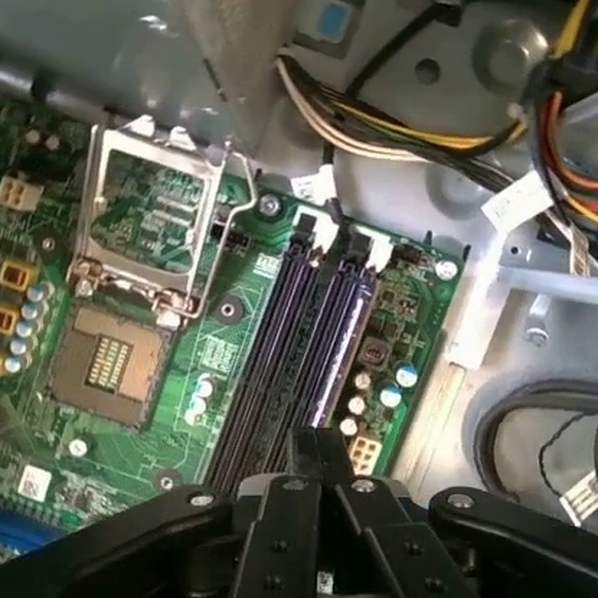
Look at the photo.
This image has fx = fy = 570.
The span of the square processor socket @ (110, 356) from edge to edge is 42 mm.
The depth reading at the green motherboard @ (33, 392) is 228 mm.
